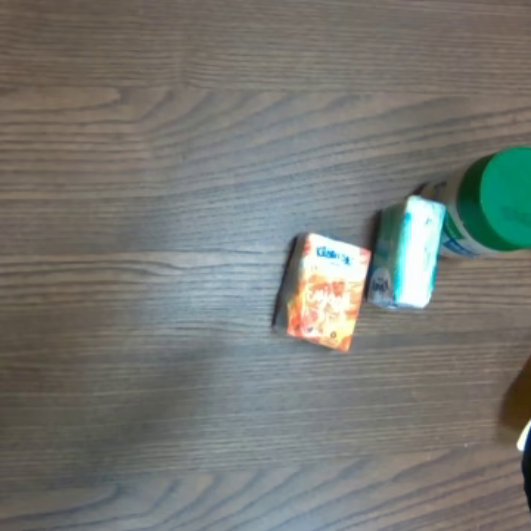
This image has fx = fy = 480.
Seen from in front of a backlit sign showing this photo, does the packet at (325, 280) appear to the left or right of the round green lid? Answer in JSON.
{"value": "left"}
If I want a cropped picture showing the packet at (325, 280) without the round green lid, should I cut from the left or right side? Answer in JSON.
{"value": "right"}
